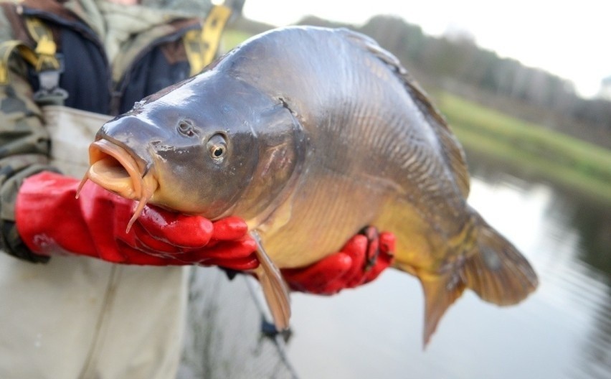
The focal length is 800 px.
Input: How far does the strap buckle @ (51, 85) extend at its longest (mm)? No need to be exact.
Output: It comes to about 58 millimetres.
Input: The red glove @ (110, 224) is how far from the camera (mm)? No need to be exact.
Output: Close to 780 millimetres.
